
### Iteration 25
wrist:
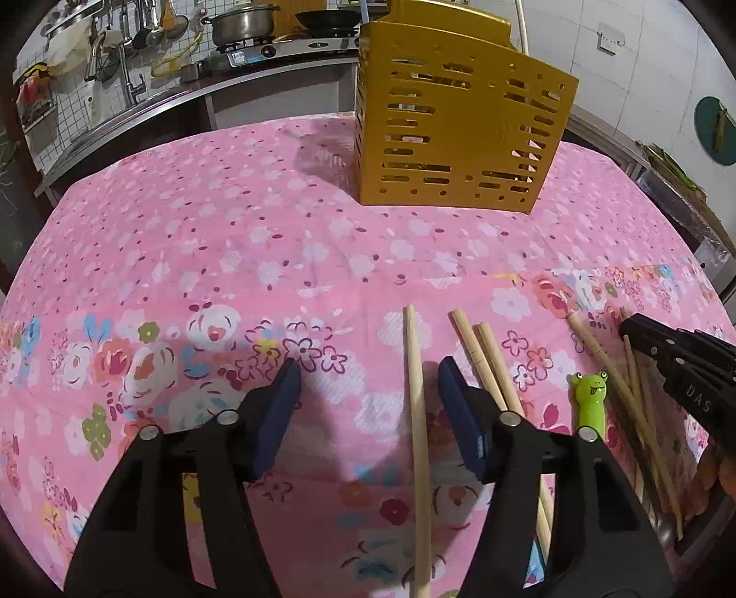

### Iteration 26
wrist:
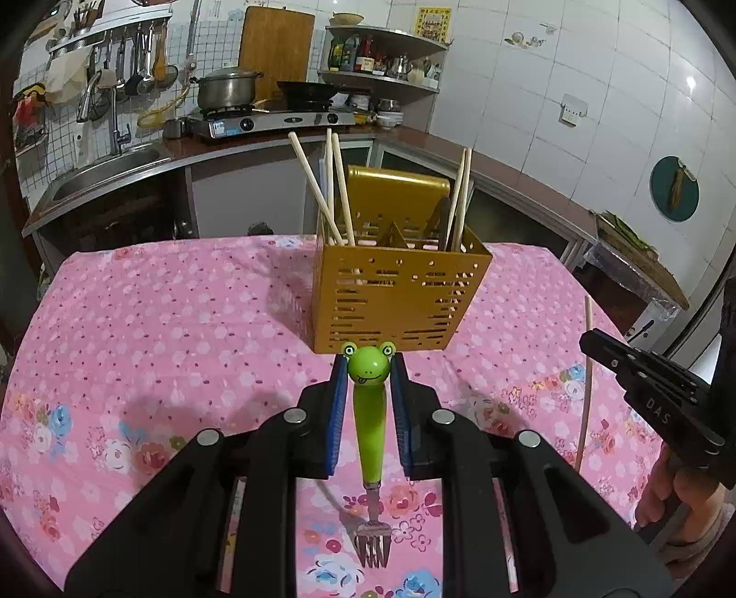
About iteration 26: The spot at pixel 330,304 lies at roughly 241mm from the camera.

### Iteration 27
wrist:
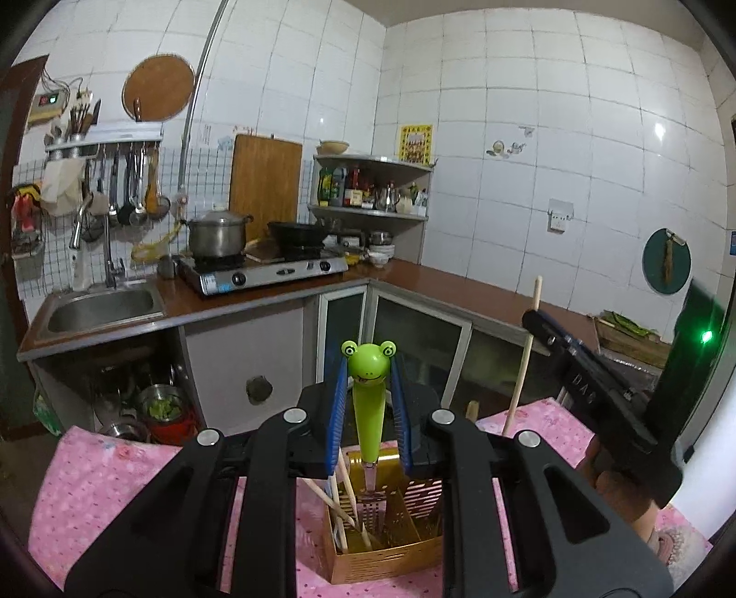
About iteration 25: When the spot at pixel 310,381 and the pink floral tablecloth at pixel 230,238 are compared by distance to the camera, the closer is the spot at pixel 310,381.
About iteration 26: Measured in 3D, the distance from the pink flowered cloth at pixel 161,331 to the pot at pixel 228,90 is 1001mm.
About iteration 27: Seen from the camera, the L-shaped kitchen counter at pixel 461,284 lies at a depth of 1482mm.
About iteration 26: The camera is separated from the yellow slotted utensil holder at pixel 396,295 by 247mm.
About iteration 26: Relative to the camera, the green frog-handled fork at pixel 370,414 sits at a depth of 111mm.
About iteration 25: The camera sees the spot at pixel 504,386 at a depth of 118mm.
